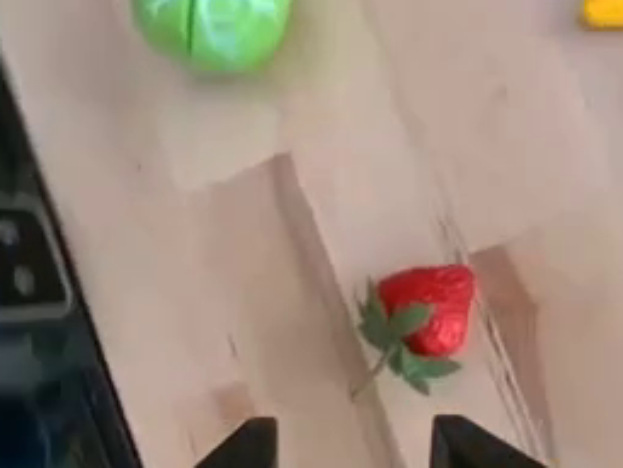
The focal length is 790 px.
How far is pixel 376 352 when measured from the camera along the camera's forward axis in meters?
0.26

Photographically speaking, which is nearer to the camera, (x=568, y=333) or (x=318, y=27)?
(x=568, y=333)

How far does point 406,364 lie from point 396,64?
0.10 m

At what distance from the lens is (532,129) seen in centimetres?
24.9

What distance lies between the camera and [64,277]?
284 millimetres

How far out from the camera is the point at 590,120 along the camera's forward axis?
0.24m

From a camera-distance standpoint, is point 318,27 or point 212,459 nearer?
point 212,459

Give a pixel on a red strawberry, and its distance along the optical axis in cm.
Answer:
[420,314], 22.9 cm

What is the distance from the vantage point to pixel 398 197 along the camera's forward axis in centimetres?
26.3

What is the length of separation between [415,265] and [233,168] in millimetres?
73

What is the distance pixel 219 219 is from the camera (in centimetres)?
28.1

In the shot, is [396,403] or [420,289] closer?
[420,289]

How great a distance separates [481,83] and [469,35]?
16mm

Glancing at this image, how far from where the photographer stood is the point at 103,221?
11.53 inches

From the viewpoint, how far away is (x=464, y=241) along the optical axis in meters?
0.25

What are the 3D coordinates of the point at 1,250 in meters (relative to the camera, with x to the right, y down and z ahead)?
(-0.104, 0.006, 0.260)

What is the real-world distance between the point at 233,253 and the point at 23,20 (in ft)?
0.41

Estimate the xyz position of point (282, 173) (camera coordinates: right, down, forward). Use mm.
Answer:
(-10, -20, 275)
